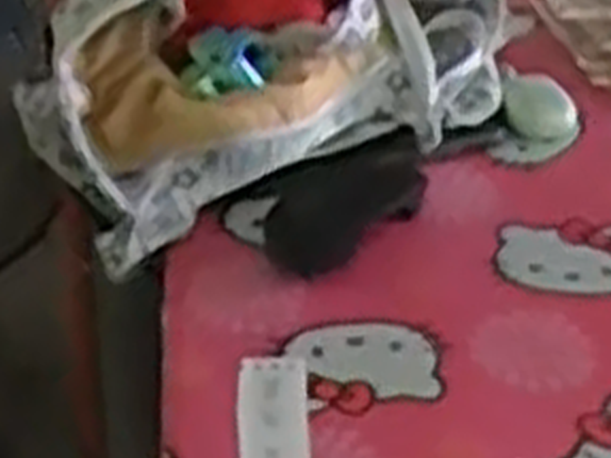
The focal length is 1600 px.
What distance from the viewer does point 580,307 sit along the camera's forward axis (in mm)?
821

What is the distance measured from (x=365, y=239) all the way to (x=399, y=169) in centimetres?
8.6

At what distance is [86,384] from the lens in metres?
1.157

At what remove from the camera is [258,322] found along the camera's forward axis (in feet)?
2.688

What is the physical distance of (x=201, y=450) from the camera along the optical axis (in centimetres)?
70.7

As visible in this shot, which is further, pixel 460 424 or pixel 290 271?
pixel 290 271

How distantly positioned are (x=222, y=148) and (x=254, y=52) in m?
0.066

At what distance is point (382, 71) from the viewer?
948mm

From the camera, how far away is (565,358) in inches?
30.53

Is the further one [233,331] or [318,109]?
[318,109]

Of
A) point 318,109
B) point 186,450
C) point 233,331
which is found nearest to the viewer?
point 186,450

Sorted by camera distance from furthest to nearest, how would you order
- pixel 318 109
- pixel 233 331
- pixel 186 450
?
pixel 318 109
pixel 233 331
pixel 186 450

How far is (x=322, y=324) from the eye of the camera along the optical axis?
0.811 metres

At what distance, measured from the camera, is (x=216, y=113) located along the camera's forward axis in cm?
89.5

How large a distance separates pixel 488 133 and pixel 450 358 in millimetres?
224

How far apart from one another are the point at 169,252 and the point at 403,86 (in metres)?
0.181

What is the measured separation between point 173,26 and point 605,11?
0.359 meters

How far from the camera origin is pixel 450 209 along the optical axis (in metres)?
0.886

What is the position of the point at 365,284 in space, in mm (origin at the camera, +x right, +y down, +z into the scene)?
(31, 29, 830)

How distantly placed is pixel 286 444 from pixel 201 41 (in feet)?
0.975

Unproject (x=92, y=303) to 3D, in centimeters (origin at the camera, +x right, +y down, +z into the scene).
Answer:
(-14.8, 5.2, 111.2)

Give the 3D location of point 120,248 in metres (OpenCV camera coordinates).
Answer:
(-0.098, 0.010, 0.852)
